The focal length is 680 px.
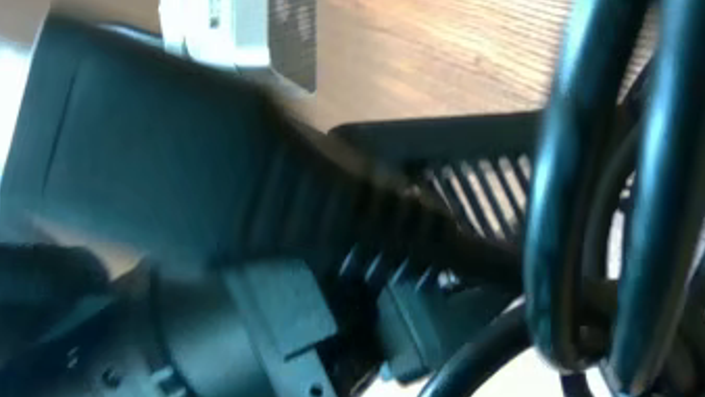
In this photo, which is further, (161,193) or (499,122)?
(499,122)

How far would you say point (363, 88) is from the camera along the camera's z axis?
51.4cm

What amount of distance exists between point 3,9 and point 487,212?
62.7cm

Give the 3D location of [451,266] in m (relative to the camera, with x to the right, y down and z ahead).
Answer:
(0.021, 0.014, 0.142)

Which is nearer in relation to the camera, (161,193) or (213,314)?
(161,193)

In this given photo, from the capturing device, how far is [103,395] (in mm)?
178

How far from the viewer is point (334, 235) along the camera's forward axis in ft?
0.429

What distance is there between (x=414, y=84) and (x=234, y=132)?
11.98 inches

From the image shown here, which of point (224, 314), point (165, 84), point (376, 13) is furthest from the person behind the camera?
point (376, 13)

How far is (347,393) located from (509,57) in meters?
0.194

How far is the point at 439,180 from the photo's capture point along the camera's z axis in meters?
0.173

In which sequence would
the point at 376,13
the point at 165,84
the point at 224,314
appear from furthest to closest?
the point at 376,13 > the point at 224,314 > the point at 165,84

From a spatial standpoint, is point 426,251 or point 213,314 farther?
point 213,314

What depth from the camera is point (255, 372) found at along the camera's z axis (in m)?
0.166

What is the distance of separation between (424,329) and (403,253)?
0.092 ft

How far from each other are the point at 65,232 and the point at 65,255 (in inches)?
2.66

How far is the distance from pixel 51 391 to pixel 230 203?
0.094m

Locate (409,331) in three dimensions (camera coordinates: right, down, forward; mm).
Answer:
(14, 31, 158)

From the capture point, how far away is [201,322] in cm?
16.8

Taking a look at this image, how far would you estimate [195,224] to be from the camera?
0.409ft

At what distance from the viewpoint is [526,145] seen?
0.173 meters

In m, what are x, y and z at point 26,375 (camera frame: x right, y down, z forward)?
(-0.085, 0.046, 0.183)

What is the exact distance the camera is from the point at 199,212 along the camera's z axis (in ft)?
0.408
